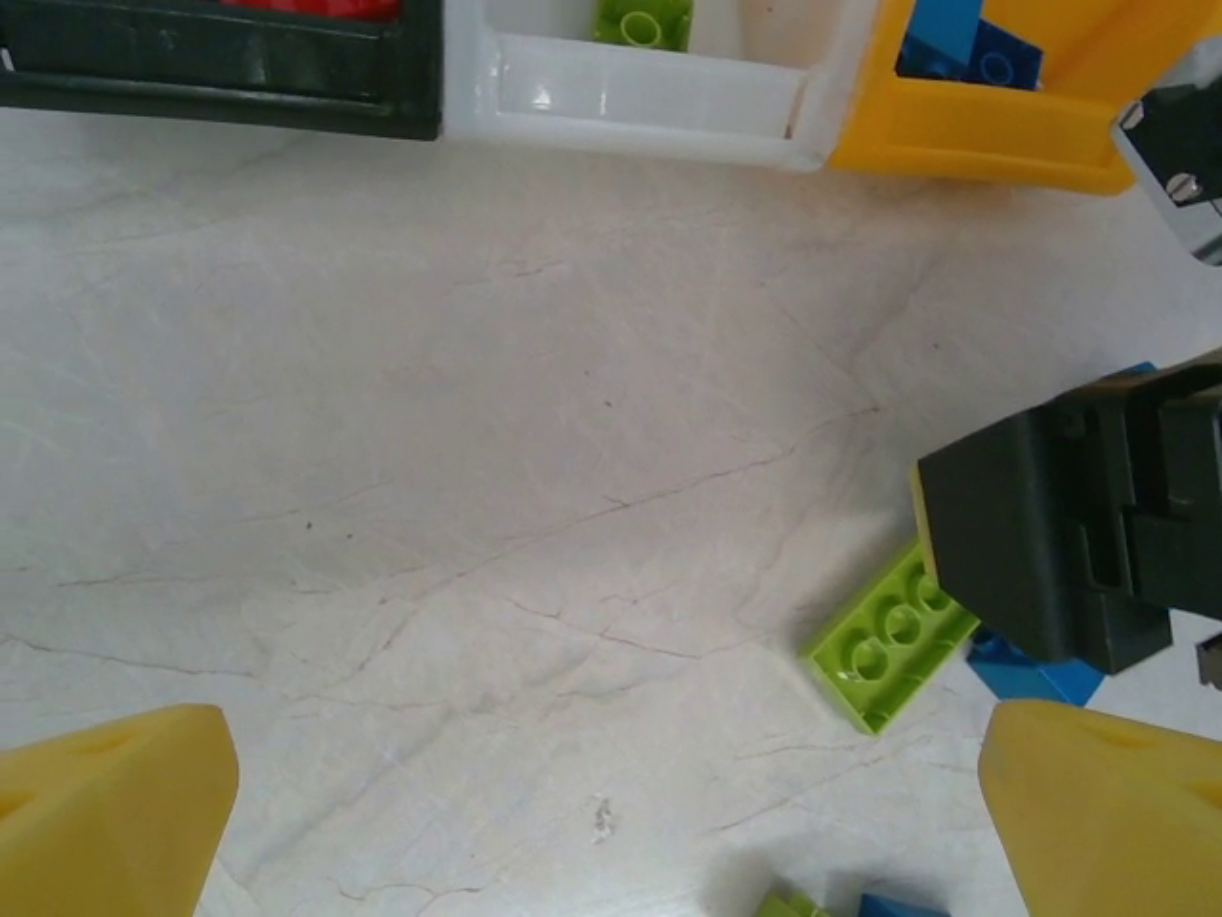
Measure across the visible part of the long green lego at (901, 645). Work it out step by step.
Physical size ≈ 3.4 cm
Opposite edges: (853, 597), (930, 674)
Size in the image = √((930 − 853)² + (674 − 597)²) = 109 px
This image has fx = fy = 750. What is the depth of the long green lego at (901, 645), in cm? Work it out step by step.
Distance from the camera = focal length × physical size / size in the image = 750 × 3.4 / 109 = 23.4 cm
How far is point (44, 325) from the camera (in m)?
0.206
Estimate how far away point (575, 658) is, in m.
0.219
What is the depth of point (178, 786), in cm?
8.2
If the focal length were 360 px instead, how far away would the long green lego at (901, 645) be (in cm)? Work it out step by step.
Distance from the camera = focal length × physical size / size in the image = 360 × 3.4 / 109 = 11.2 cm
